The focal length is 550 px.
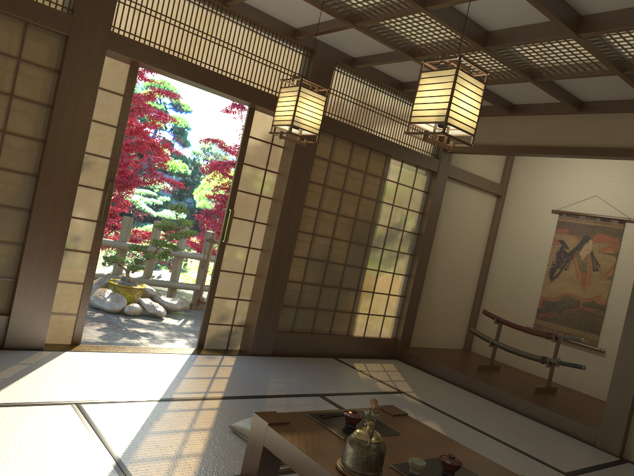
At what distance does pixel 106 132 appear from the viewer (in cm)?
424

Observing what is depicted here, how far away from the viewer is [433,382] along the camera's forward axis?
565 centimetres

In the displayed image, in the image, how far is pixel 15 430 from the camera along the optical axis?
270 cm

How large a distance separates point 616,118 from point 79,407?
492 centimetres

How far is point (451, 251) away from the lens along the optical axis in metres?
6.86

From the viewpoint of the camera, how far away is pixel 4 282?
12.6ft

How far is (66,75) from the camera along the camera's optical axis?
12.5ft

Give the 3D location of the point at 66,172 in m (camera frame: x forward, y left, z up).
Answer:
(3.91, 1.78, 0.47)

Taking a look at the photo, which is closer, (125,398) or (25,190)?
(125,398)

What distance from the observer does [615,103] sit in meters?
4.94

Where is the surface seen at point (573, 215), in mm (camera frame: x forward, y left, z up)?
(6510, -3043, 261)

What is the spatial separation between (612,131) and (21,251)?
16.5 feet

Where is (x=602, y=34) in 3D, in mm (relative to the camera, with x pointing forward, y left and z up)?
(3535, -1840, 1310)

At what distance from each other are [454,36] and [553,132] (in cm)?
176

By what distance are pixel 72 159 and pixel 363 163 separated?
2.90 metres

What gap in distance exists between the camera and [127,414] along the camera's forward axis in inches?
125

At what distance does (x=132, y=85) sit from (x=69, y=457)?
282 cm

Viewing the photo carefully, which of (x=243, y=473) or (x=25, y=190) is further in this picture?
(x=25, y=190)

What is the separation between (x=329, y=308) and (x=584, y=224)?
3.18 meters

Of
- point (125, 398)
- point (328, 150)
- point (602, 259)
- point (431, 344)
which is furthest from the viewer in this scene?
point (431, 344)

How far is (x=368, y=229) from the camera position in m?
5.95

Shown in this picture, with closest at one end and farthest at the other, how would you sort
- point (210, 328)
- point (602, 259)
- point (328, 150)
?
point (210, 328), point (328, 150), point (602, 259)

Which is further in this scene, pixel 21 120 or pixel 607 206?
pixel 607 206
